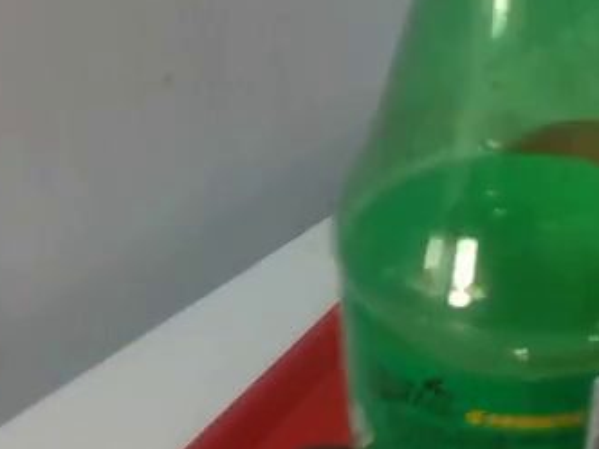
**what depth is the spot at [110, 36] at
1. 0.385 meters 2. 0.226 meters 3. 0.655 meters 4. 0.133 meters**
1. 0.385 meters

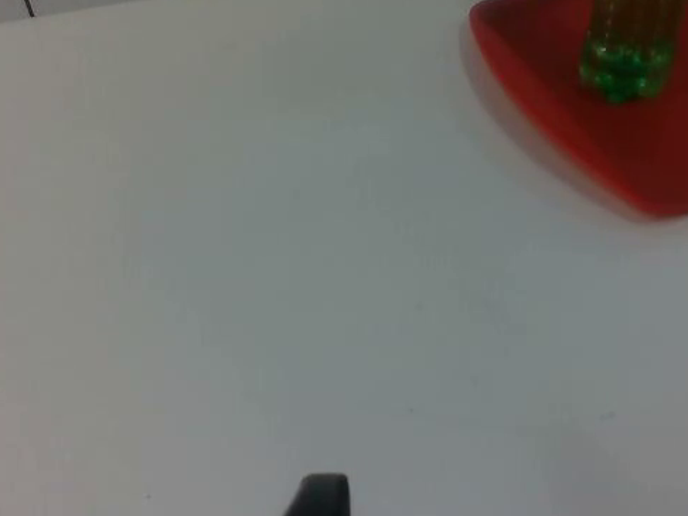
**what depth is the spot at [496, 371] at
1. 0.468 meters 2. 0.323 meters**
1. 0.468 meters

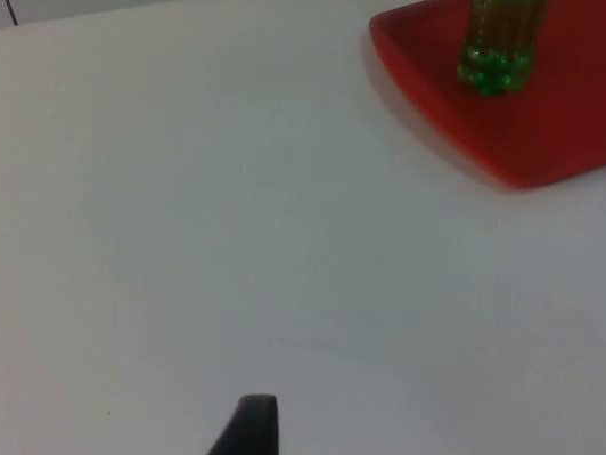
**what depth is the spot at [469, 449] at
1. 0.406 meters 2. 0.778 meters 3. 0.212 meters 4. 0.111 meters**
1. 0.406 meters

